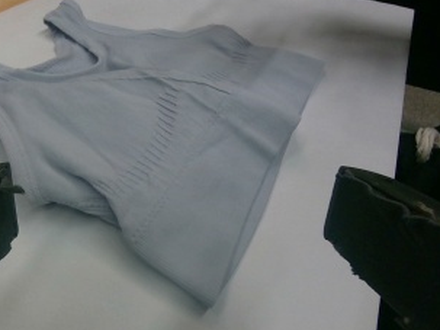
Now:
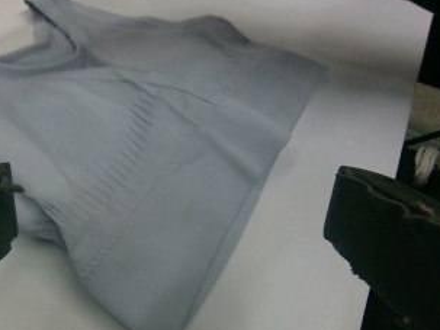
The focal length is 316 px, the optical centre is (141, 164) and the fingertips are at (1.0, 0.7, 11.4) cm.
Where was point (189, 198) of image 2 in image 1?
[217, 174]
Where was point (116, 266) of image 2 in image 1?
[161, 231]
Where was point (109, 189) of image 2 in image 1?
[147, 168]
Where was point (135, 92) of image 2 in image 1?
[160, 87]
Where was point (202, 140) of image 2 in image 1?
[223, 124]
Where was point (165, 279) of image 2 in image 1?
[204, 241]
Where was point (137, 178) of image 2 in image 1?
[170, 158]
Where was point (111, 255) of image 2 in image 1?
[155, 222]
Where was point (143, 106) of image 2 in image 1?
[167, 99]
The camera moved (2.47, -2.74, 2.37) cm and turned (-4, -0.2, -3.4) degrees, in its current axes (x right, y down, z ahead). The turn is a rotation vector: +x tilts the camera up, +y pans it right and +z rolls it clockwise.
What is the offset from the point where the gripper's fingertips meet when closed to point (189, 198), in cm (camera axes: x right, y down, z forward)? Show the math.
Same point in image 1: (217, 174)
Lens distortion: small
Corrected for the turn = (217, 174) rotated by (4, 0.2, 3.4) degrees = (218, 156)
Shift in y = 156 - 198 = -42 px
Pixels from centre = 156 - 164 = -8 px
Depth = (focal length * move down - pixels from centre * move ahead) / shift = (316 * (-2.74) - (-8) * 2.37) / (-42) = (-865.84 - (-18.96)) / (-42) = -846.88 / (-42) = 20.2 cm
Right of the camera = (x - centre x) * depth / focal length = (189 - 141) * 20.2 / 316 = 3.1 cm
Down from the camera = (y - centre y) * depth / focal length = (198 - 164) * 20.2 / 316 = 2.2 cm
Offset = (right, down, depth) - fingertips = (3.1, 2.2, 20.2) - (1.0, 0.7, 11.4) = (2.1, 1.5, 8.8) cm
Between the fingers? no
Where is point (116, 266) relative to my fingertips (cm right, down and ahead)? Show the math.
Same point in image 1: (161, 231)
Lens distortion: small
Corrected for the turn = (161, 231) rotated by (4, 0.2, 3.4) degrees = (159, 209)
Shift in y = 209 - 266 = -57 px
Pixels from centre = 209 - 164 = 45 px
Depth = (focal length * move down - pixels from centre * move ahead) / shift = (316 * (-2.74) - 45 * 2.37) / (-57) = (-865.84 - 106.65) / (-57) = -972.49 / (-57) = 17.1 cm
Right of the camera = (x - centre x) * depth / focal length = (116 - 141) * 17.1 / 316 = -1.4 cm
Down from the camera = (y - centre y) * depth / focal length = (266 - 164) * 17.1 / 316 = 5.5 cm
Offset = (right, down, depth) - fingertips = (-1.4, 5.5, 17.1) - (1.0, 0.7, 11.4) = (-2.4, 4.8, 5.7) cm
Between the fingers? no
